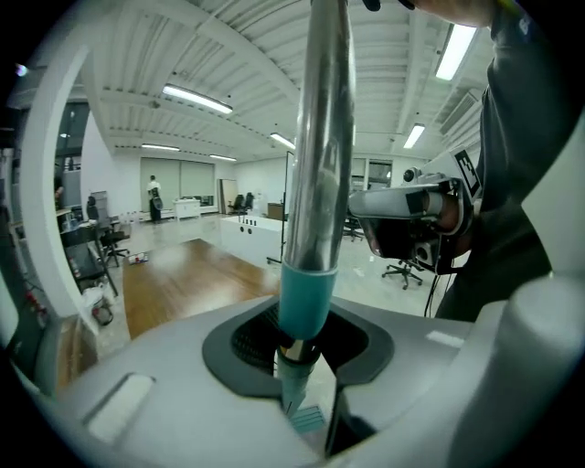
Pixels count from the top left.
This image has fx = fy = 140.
<question>What's the depth of point (x=225, y=157) in this frame?</question>
<answer>466 cm.</answer>
<question>For this image, determine the depth of point (x=246, y=179).</question>
<answer>514 cm.</answer>
<question>How much distance separates the camera from point (x=373, y=128)?</question>
<answer>247 cm.</answer>
<question>Between point (x=220, y=124) and point (x=370, y=154), how much farther out is the latter?</question>
<answer>124 cm.</answer>
<question>For this image, is point (x=356, y=248) less than 190 cm away from the camera? True or false?</question>
<answer>False.</answer>
<question>330 cm — is point (x=398, y=277) closer than that to the camera? True or false?</question>
<answer>True.</answer>
